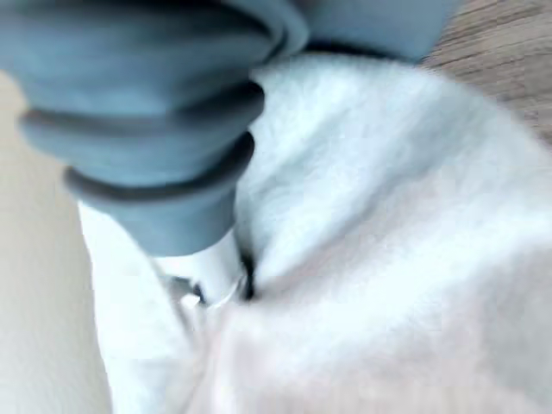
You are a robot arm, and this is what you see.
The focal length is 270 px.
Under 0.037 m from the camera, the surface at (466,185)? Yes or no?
no
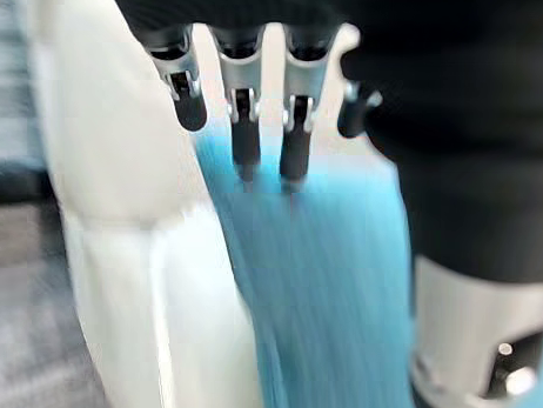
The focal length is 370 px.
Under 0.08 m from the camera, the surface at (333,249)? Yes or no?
no
